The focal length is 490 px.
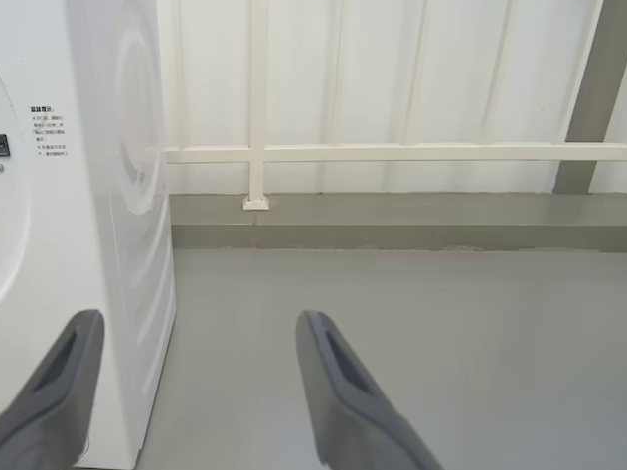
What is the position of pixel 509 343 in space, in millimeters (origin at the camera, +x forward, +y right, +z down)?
(993, 339, 194)

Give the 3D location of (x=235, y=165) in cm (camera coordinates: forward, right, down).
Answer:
(138.3, -21.5, -19.5)

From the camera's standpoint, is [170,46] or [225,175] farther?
[225,175]

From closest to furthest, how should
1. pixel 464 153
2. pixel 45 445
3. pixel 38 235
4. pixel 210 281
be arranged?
pixel 45 445 < pixel 38 235 < pixel 210 281 < pixel 464 153

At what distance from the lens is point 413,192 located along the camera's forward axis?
5.048 ft

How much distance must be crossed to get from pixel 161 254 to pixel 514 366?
62.1 centimetres

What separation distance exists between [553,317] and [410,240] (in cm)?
36.8

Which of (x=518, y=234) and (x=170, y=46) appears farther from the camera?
(x=518, y=234)

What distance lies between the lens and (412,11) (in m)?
1.253

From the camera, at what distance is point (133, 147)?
0.586 m

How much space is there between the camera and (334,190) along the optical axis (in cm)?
151.2

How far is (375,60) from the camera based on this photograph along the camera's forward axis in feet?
4.228

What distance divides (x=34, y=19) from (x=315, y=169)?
1.124 metres

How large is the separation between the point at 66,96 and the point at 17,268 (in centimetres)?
19.0

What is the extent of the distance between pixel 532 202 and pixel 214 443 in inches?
44.67

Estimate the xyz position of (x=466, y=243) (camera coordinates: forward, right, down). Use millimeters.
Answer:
(1370, 367, 23)

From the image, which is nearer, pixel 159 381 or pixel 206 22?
pixel 159 381

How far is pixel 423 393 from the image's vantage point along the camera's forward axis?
2.780 ft

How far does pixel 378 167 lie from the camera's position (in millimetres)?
1497

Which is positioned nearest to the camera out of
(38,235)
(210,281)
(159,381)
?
(38,235)

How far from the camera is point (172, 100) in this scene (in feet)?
4.058

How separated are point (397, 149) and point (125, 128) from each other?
2.905 ft

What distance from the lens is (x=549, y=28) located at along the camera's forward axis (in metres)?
1.316
